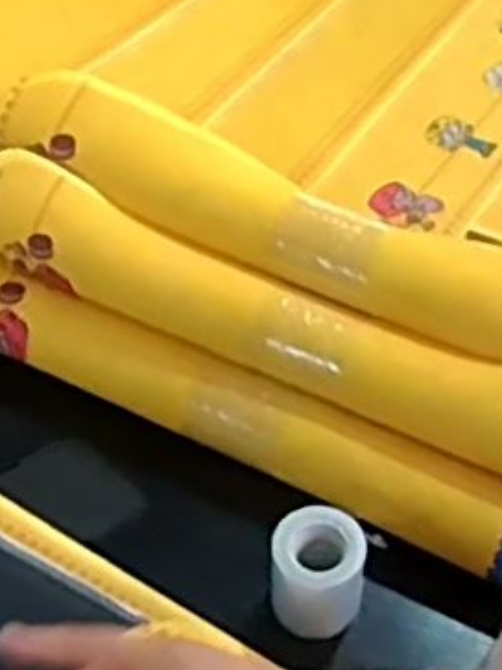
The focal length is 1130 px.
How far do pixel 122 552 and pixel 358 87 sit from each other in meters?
0.518

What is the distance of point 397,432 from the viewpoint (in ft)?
2.320

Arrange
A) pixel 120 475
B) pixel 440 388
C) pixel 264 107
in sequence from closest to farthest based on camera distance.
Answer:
1. pixel 440 388
2. pixel 120 475
3. pixel 264 107

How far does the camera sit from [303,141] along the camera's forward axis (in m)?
1.028

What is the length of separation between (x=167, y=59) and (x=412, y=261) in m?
0.452

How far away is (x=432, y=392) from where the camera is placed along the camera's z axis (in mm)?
695

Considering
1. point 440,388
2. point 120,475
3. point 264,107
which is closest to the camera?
point 440,388

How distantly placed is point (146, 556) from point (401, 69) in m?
0.564

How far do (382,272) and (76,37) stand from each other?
0.503 m

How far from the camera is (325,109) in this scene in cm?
103.5

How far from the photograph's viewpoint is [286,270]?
74.2 cm

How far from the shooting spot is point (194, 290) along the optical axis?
2.426ft

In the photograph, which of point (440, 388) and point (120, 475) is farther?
point (120, 475)

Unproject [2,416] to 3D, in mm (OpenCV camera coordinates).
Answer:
(-170, 57, 802)

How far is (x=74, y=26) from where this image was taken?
110.0 cm

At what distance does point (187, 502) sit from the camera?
74.7cm

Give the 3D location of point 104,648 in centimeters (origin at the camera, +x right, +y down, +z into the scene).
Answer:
(-6.9, 14.7, 53.2)

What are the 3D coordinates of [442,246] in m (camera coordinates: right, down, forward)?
(0.122, -0.056, 0.718)

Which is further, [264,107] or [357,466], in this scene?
[264,107]

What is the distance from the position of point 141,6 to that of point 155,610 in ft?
2.062

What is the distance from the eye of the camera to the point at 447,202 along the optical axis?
95.4cm

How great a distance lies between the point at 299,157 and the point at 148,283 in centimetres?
32.8
